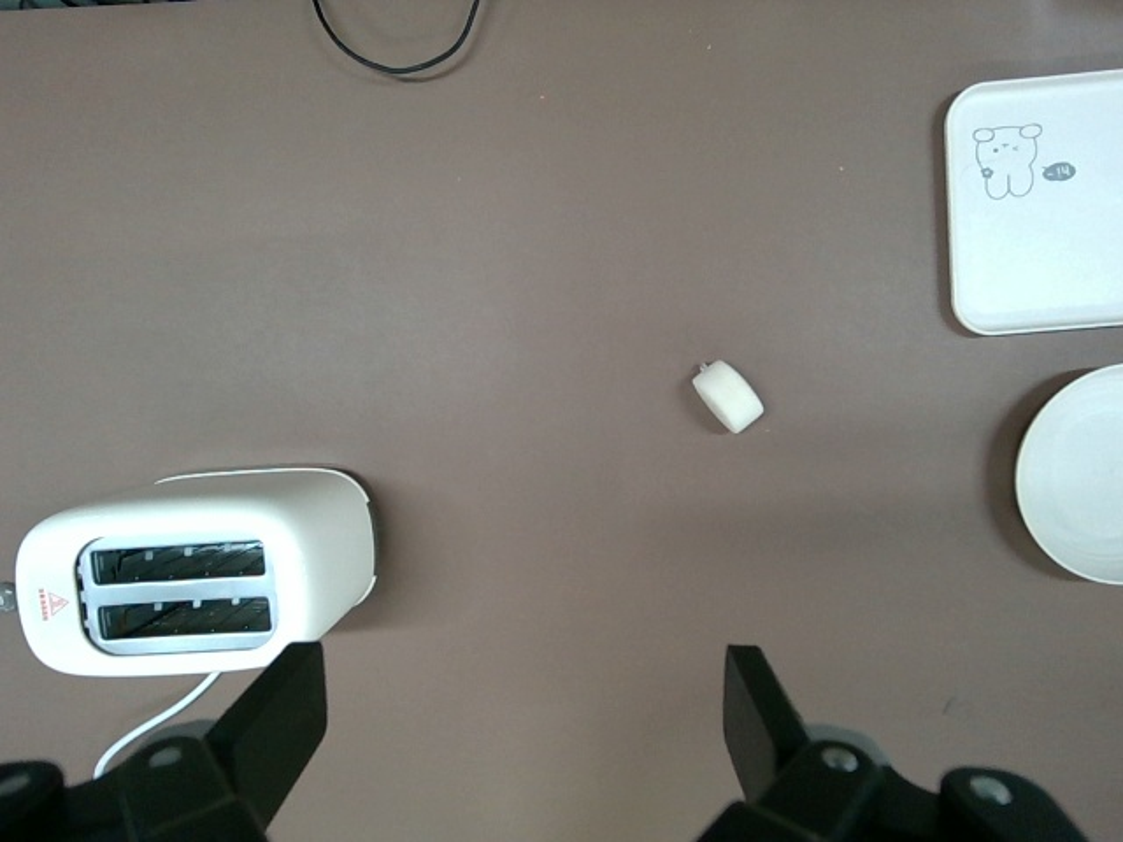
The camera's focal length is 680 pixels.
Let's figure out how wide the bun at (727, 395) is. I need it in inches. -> approx. 1.6 in
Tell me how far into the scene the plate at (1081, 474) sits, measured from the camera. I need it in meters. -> approx. 0.618 m
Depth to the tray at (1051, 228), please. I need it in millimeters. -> approx. 607 mm
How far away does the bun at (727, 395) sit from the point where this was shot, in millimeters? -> approx. 587 mm
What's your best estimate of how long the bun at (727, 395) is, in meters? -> approx. 0.068 m
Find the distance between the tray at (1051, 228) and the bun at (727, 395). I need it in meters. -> approx. 0.336 m
